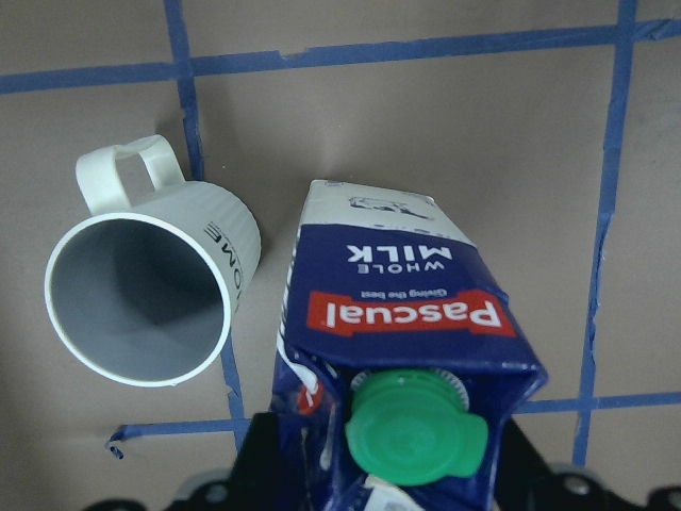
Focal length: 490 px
The z-distance from the camera to pixel (x=97, y=28) is 0.271 m.
The depth gap between pixel (x=295, y=405) and the farther pixel (x=56, y=443) is 0.199 m.
Seen from the camera, pixel (x=125, y=31) lies at a depth of 0.271 m.
The depth at pixel (x=223, y=54) is 0.275 m.
Between pixel (x=437, y=51) and pixel (x=477, y=314), the greater distance from the camera belongs to pixel (x=437, y=51).
The Euclidean distance from pixel (x=97, y=28) to pixel (x=125, y=31) measures 0.015 m.
